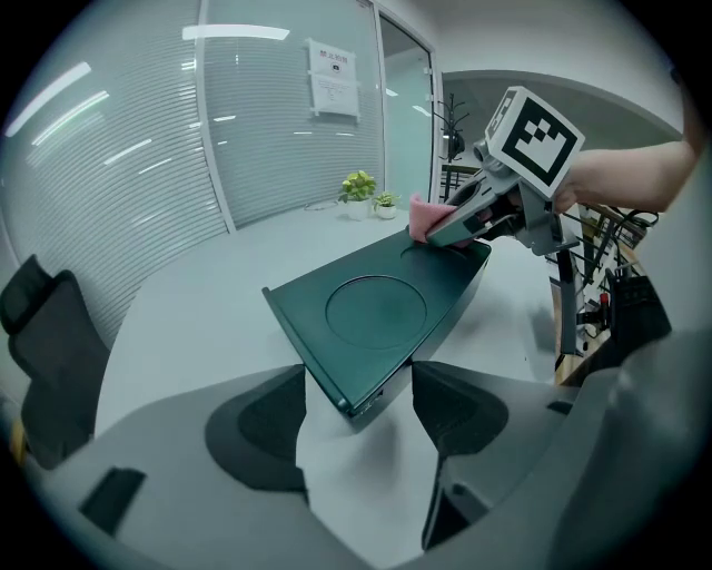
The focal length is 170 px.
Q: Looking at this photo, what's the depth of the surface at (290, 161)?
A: 67.2 centimeters, roughly.
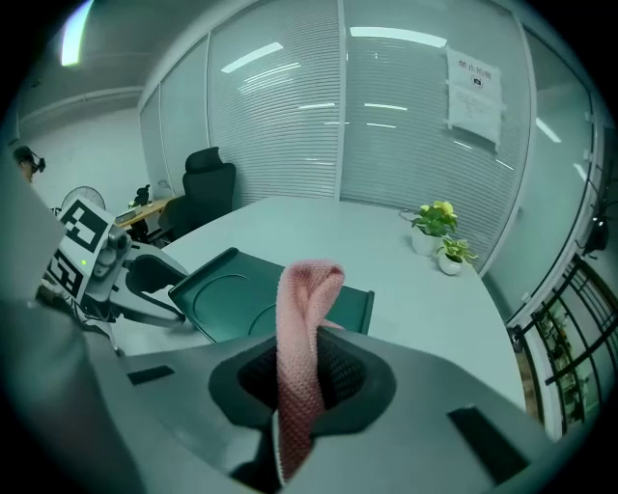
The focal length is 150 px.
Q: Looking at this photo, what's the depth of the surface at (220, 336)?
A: 12.1 centimeters, roughly.
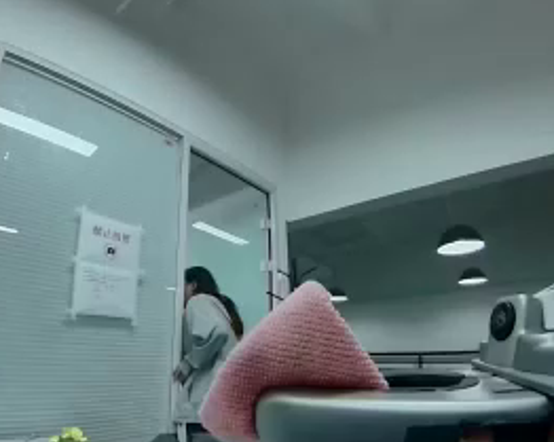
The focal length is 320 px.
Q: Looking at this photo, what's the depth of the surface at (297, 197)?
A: 257.3 centimeters, roughly.
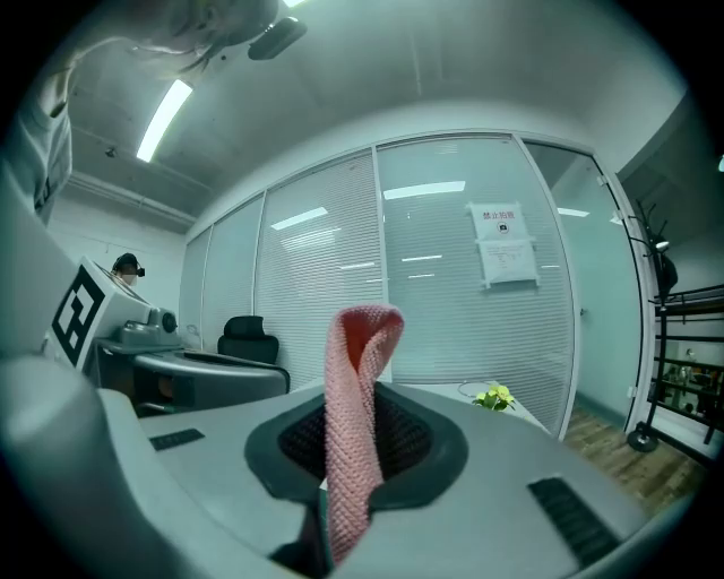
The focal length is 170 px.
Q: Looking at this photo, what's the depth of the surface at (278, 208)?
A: 124.7 centimeters, roughly.
